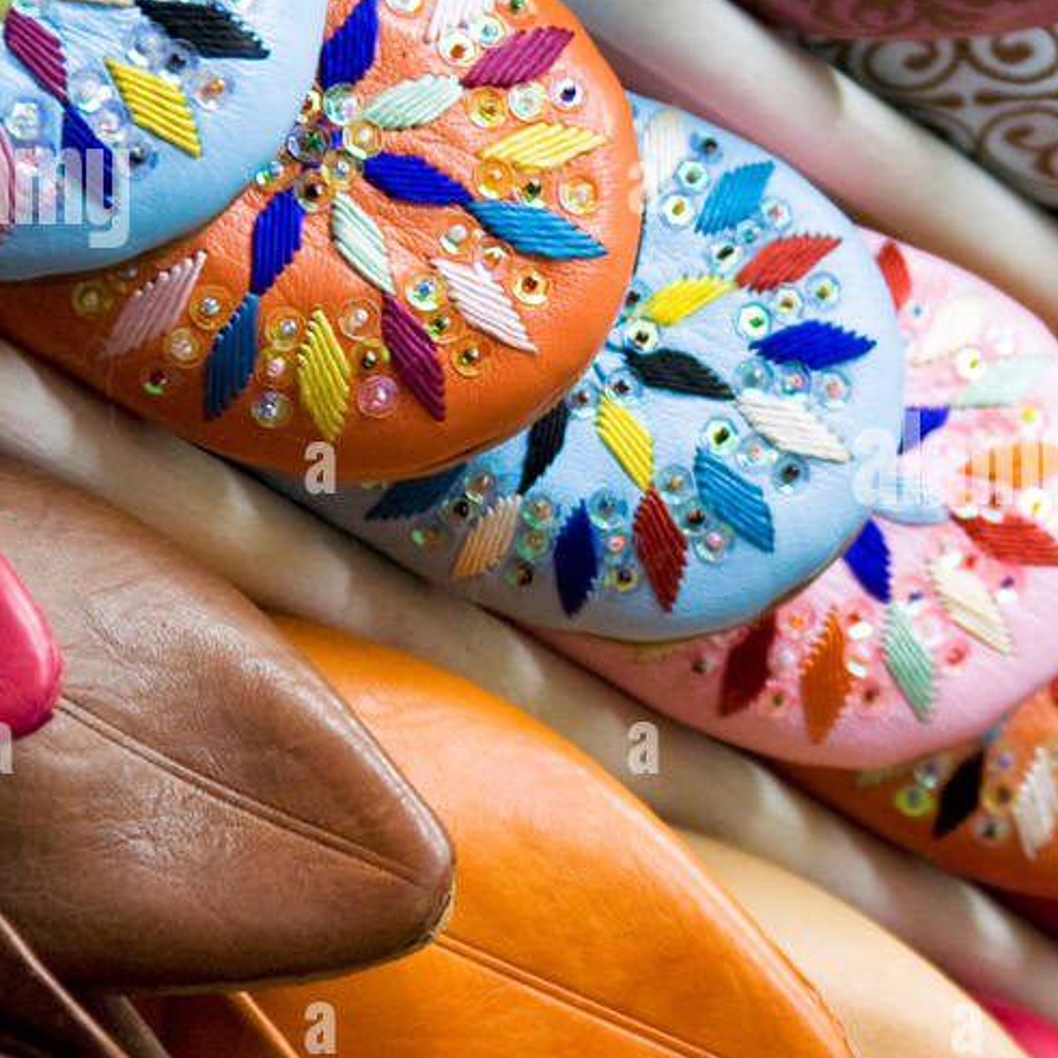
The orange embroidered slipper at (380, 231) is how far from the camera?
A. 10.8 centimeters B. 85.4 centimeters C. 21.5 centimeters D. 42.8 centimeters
B. 85.4 centimeters
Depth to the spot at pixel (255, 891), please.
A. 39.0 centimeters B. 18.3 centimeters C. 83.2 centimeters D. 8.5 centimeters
C. 83.2 centimeters
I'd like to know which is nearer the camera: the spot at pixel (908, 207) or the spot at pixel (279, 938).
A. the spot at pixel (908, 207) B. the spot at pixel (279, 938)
B. the spot at pixel (279, 938)
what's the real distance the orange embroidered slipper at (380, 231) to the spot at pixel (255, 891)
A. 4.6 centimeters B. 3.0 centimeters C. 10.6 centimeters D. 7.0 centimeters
C. 10.6 centimeters
